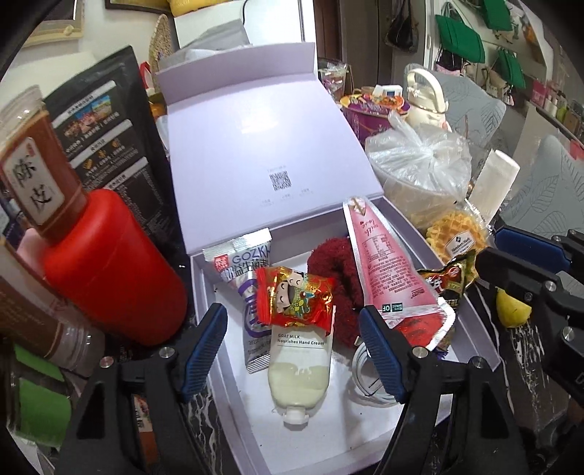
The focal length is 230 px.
### Please tell me the depth of the spot at <226, 180> as seen from the camera.
[A] 12.4cm [B] 7.0cm [C] 21.9cm
C

### What is the Euclidean distance between the spot at <226, 180> and the spot at <313, 76>?
[A] 21.6cm [B] 42.3cm
A

### depth from camera for the spot at <147, 190>
[A] 31.7cm [B] 21.1cm [C] 14.0cm
B

### Estimate the distance from the camera to the spot at <217, 262>.
[A] 14.0cm [B] 40.9cm [C] 28.6cm [D] 20.0cm
D

